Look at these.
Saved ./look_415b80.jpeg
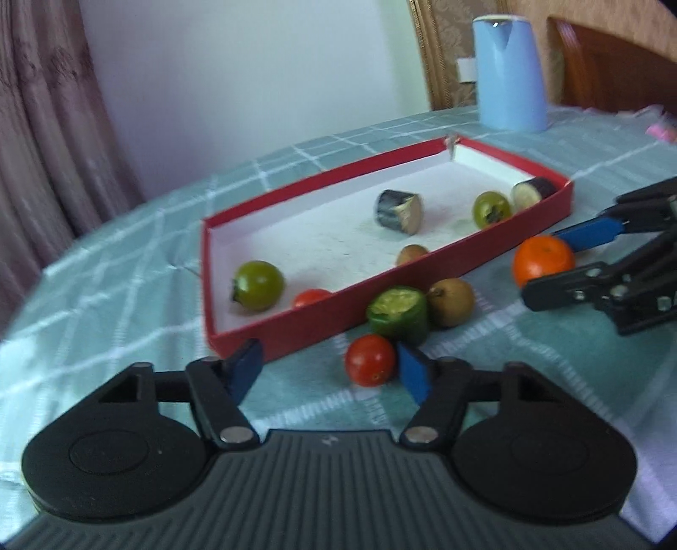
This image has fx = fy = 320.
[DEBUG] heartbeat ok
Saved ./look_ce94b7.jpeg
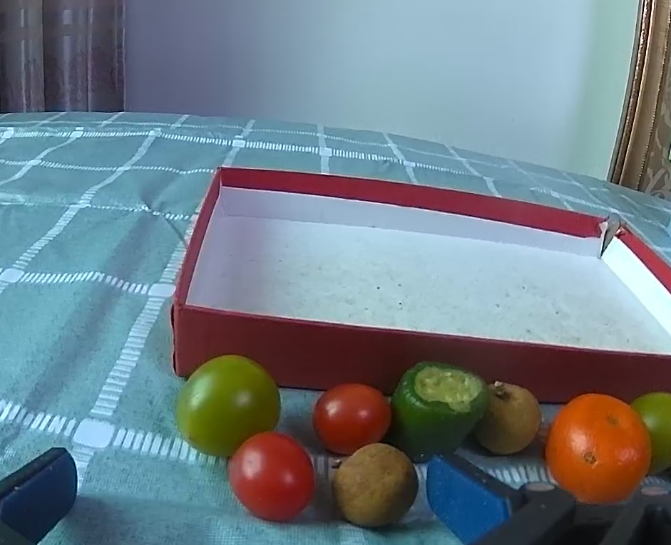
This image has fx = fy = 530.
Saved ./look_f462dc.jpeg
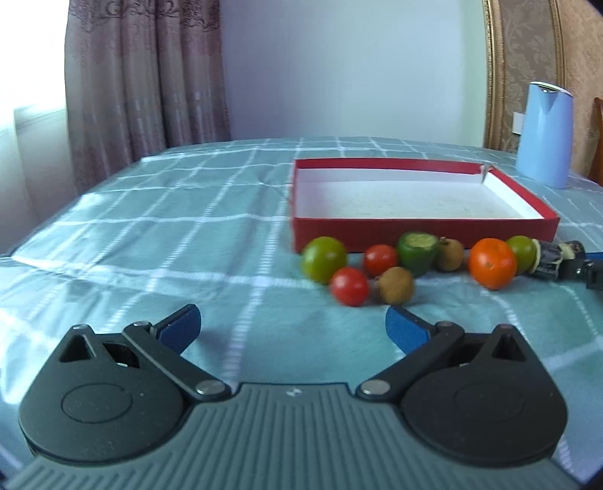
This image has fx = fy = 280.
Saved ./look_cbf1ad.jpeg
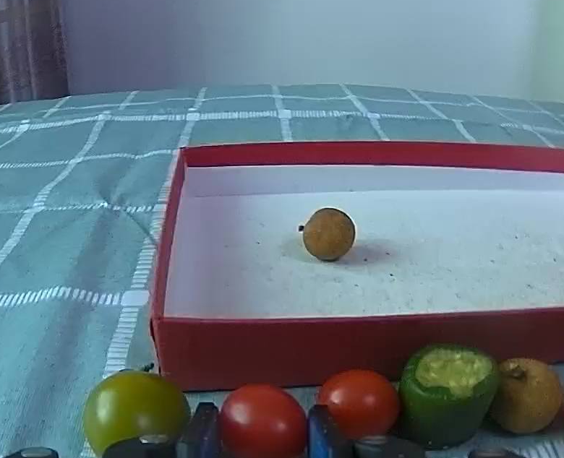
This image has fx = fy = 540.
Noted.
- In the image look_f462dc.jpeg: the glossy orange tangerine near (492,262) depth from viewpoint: 18 cm
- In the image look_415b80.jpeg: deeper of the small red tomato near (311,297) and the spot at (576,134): the spot at (576,134)
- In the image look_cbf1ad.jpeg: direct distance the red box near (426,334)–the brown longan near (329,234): 9 cm
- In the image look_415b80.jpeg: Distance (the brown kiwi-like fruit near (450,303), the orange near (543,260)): 7 cm
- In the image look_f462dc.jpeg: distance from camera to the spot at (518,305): 16 cm
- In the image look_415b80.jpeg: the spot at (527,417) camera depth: 6 cm
